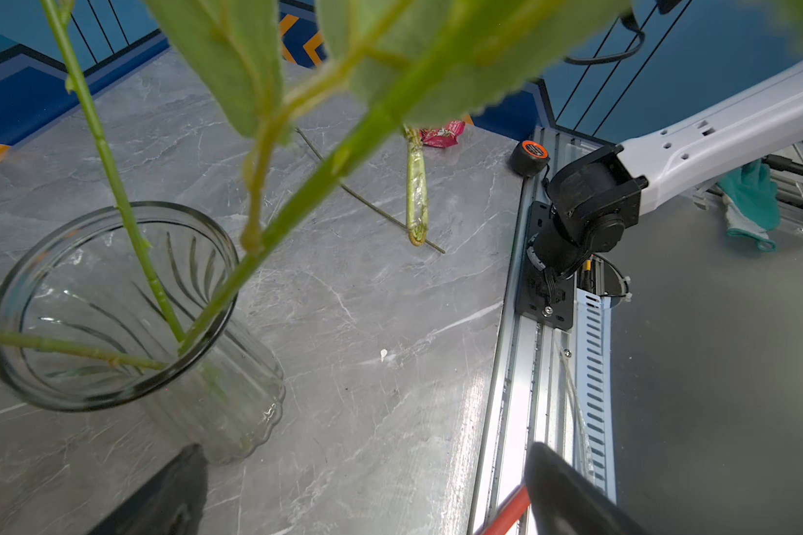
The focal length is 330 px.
- On a centred gripper, which side is a bumper pad against the stem located at [33, 344] least needed, left or right?
- Right.
- Is the vase located at [75, 291] farther from the right or left edge of the photo?
- Right.
